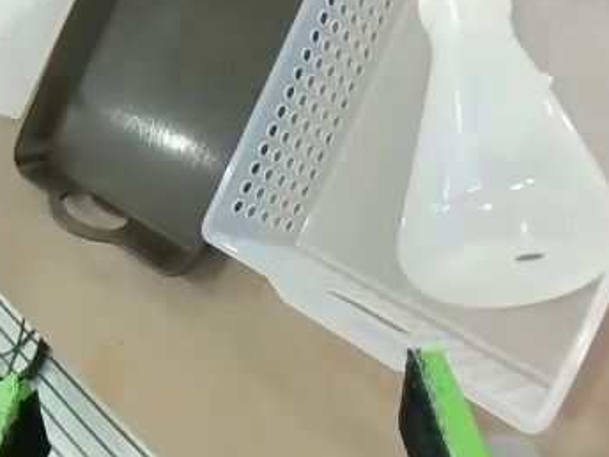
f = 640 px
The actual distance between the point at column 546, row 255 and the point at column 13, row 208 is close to 0.54 meters.
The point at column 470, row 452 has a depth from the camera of 0.10 meters.
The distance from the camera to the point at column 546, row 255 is 0.26 meters.
